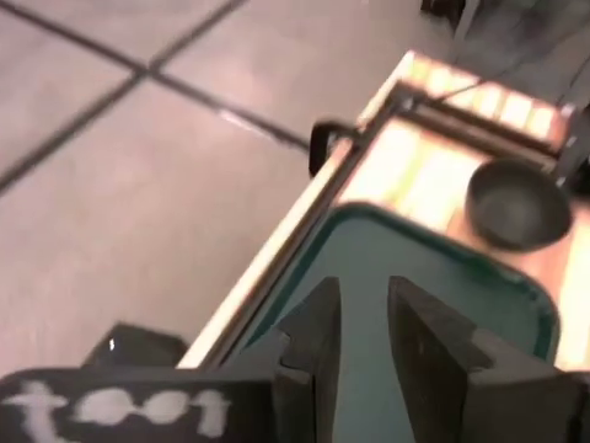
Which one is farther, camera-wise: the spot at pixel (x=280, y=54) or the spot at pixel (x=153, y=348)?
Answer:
The spot at pixel (x=280, y=54).
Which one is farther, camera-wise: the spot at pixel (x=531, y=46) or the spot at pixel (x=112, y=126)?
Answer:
The spot at pixel (x=531, y=46).
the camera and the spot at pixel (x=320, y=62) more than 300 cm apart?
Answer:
No.
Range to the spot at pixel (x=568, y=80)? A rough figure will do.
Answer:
200 cm.
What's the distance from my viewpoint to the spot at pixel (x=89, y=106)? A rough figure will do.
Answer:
186 cm.
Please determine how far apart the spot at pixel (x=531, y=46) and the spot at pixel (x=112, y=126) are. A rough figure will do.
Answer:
225 cm.
